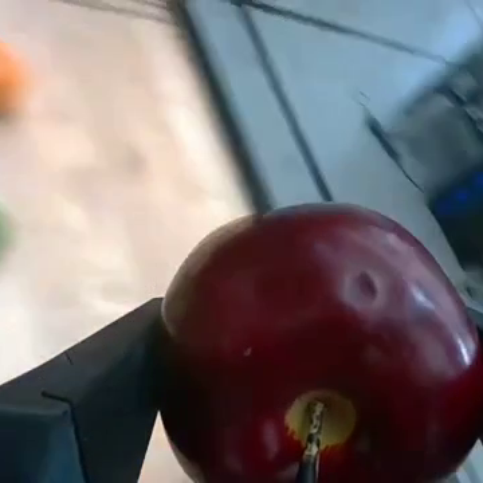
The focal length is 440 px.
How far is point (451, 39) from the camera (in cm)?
374.8
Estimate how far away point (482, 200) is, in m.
2.32
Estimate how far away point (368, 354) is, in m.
0.07
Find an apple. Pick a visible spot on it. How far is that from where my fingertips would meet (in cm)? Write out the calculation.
Where the fingertips would meet: at (320, 318), depth ≈ 10.9 cm
Apple: at (317, 321), depth ≈ 7.1 cm
Ahead = object depth − fingertip depth = 7.1 − 10.9 = -3.8 cm
Right of the fingertips ≈ -0.4 cm
Down from the fingertips ≈ -0.6 cm
Total distance = √(ahead² + right² + down²) = √((-3.8)² + (-0.4)² + (-0.6)²) = 3.9 cm
